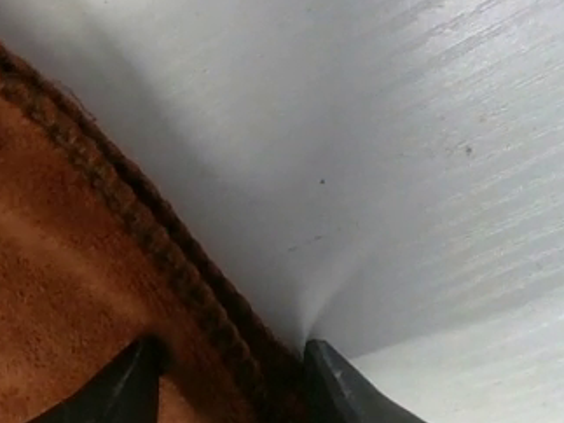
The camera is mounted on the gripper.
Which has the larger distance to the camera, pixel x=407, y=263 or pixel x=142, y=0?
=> My answer is pixel x=407, y=263.
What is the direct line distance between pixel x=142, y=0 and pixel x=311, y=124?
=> Straight line: 35 mm.
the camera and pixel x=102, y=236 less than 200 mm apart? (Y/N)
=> Y
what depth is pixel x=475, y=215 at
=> The depth is 134 mm.
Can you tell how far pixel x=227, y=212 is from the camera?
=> It's 133 mm away.
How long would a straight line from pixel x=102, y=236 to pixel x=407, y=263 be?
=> The distance is about 60 mm.
